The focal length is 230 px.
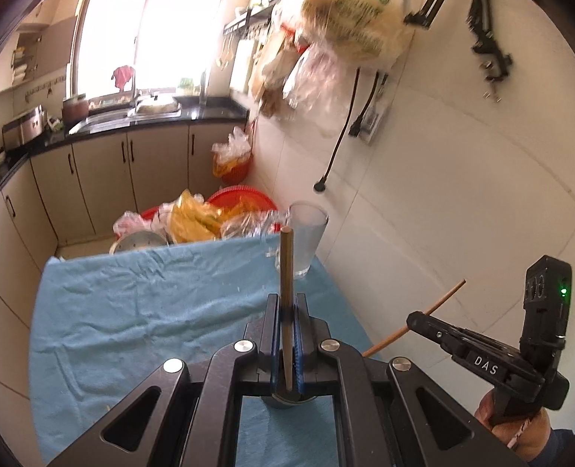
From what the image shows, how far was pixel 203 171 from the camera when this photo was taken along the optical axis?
52.13 inches

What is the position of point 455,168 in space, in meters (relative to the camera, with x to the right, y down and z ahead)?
(0.305, -0.122, 0.324)

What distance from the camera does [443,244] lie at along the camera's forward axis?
0.369 m

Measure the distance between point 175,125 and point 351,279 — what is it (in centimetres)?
116.5

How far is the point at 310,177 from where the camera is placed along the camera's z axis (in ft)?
2.463

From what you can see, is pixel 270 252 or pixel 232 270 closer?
pixel 232 270

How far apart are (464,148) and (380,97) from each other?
23.6 cm

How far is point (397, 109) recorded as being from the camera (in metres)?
0.407

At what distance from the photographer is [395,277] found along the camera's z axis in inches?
19.12

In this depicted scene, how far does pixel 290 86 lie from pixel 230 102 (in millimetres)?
1194

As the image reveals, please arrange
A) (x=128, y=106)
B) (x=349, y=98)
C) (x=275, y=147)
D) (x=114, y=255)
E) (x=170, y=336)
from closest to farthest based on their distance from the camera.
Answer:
(x=170, y=336), (x=114, y=255), (x=349, y=98), (x=275, y=147), (x=128, y=106)

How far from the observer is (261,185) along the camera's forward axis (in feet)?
3.724

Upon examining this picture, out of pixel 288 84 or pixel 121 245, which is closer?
pixel 288 84

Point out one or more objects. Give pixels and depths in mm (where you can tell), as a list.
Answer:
- brown chopstick [287,276]
- wall [462,198]: 320 mm
- desk [140,299]: 363 mm
- red basin [248,194]: 911 mm

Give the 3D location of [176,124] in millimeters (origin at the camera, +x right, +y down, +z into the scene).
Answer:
(-611, -608, 1055)

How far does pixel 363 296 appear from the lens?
1.946 ft

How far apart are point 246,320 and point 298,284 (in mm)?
148

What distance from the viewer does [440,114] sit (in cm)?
32.1
